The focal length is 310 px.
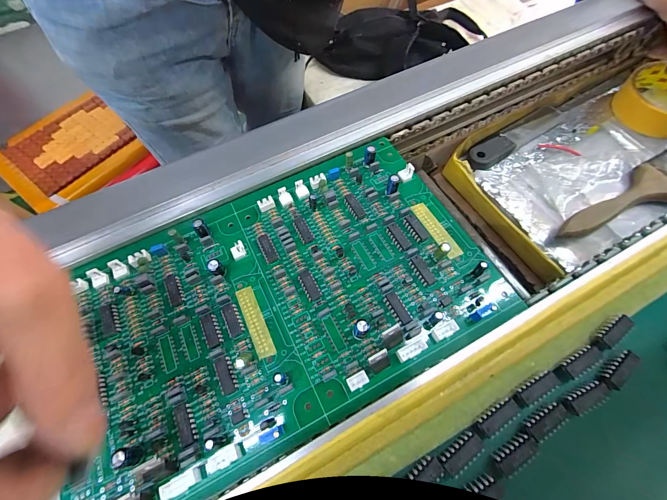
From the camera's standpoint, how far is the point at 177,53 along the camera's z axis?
13.27 inches

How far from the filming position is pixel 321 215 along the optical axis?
0.661 ft

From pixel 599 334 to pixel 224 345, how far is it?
7.33 inches

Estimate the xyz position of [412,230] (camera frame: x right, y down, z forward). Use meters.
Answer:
(0.050, -0.012, 0.191)

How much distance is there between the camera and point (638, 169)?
305 mm

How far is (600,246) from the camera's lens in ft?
0.879

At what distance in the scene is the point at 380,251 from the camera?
18.8cm

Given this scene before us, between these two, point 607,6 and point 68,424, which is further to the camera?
point 607,6

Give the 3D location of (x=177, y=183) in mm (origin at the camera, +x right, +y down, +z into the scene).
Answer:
(-104, -44, 204)

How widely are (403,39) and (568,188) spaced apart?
0.449 metres

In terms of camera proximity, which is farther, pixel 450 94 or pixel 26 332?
pixel 450 94

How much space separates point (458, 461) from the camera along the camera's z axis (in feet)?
0.404

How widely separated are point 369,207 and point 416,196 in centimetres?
3.3

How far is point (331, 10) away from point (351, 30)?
0.182 m

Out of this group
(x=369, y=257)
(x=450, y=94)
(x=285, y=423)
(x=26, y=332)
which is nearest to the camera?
(x=26, y=332)

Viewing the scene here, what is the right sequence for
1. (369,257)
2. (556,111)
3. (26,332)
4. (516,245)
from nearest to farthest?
(26,332) < (369,257) < (516,245) < (556,111)

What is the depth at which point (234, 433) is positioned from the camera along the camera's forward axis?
147mm

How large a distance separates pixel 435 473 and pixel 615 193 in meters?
0.320

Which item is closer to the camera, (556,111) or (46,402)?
(46,402)

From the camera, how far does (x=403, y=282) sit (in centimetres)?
17.8

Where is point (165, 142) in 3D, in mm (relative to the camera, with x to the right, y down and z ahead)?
(-235, -151, 428)

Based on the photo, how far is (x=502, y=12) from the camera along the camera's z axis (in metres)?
0.720

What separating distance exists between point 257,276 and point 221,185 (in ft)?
0.232
